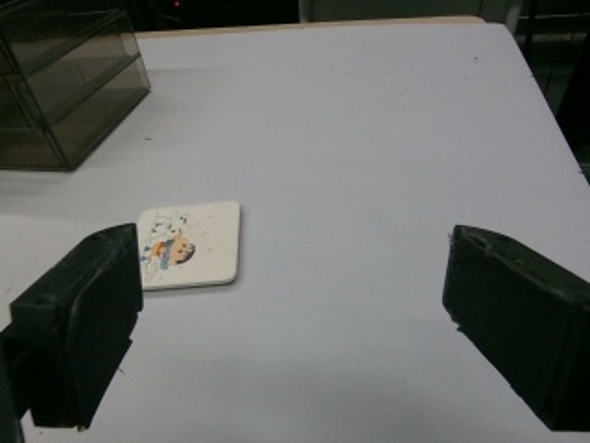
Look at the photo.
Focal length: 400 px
In camera coordinates, the coaster at [190, 246] has a depth of 19.9cm.
In camera coordinates, the point at [52, 183] has a depth of 26.1cm.
In camera coordinates, the point at [482, 331] has a depth of 8.9cm.
